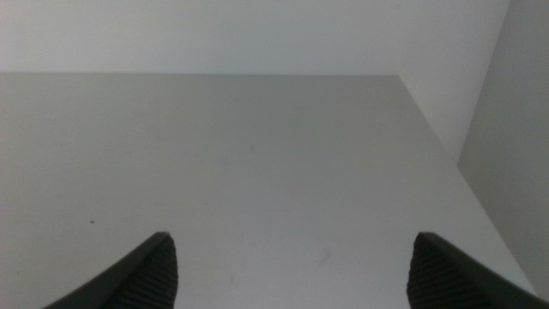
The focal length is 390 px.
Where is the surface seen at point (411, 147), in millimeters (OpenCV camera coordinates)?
(173, -11, 471)

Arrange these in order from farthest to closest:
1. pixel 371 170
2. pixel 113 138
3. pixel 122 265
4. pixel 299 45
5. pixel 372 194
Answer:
pixel 299 45, pixel 113 138, pixel 371 170, pixel 372 194, pixel 122 265

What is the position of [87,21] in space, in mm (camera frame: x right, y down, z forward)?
(-275, -204, 592)

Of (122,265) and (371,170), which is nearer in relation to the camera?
(122,265)

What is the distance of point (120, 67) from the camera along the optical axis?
2.093 ft

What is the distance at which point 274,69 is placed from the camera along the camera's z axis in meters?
0.643

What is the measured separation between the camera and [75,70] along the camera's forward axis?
641mm

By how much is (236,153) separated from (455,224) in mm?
242

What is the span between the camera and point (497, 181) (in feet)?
1.940

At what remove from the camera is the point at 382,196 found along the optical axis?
39.2 cm

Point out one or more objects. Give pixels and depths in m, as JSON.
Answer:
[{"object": "bare table", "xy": [256, 154], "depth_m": 0.454}]

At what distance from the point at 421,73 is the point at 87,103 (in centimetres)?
52.3

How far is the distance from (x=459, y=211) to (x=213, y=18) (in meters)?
0.433

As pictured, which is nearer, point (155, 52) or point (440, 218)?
point (440, 218)

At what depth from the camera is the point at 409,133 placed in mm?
498

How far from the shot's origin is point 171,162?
1.445ft

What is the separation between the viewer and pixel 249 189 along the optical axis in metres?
0.402

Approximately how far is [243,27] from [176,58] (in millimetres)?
122
